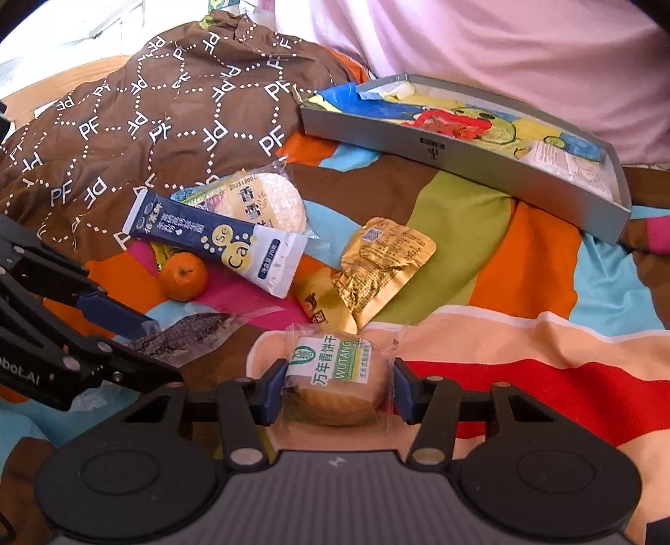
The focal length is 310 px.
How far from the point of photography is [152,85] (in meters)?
0.318

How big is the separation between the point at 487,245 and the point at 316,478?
0.208 meters

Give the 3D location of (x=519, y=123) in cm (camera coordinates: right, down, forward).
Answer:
(25.8, -24.0, 34.1)

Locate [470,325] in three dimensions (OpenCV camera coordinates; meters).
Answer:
(0.082, 0.022, 0.181)

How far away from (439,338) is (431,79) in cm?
43.8

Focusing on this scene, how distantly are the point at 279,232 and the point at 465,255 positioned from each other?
132mm

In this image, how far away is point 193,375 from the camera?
0.485ft

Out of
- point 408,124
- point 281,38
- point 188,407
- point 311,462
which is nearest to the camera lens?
point 311,462

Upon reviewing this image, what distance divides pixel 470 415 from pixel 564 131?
0.450 m

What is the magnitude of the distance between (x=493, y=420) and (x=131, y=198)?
343 mm

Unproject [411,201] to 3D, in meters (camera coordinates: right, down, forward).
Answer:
(0.059, -0.071, 0.238)

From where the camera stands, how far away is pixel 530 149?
223 mm

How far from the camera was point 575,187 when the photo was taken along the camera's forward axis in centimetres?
17.5

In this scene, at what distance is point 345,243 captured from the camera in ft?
0.774

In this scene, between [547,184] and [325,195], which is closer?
[547,184]

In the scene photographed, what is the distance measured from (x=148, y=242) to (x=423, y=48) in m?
0.474

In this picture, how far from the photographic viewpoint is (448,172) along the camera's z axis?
254mm

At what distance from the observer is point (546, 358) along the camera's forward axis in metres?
0.151

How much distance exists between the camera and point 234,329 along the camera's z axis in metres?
0.181

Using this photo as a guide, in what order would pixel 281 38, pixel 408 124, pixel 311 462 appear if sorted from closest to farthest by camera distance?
1. pixel 311 462
2. pixel 408 124
3. pixel 281 38

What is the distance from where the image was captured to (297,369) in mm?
132

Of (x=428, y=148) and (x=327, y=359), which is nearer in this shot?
(x=327, y=359)

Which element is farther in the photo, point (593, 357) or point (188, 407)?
point (593, 357)
